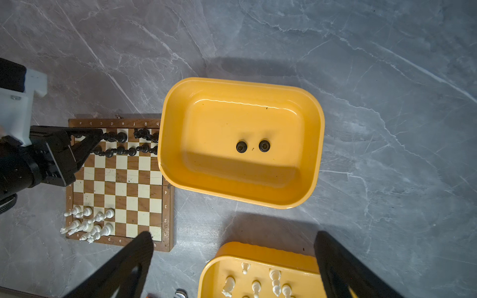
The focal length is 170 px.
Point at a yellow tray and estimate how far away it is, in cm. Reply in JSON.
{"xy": [216, 113], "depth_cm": 31.8}
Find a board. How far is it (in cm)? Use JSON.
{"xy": [121, 183], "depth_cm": 33.7}
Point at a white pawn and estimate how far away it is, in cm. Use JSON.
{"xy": [75, 224], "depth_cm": 34.2}
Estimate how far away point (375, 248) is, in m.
0.28
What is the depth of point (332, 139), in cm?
28.9
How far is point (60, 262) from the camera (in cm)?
38.1
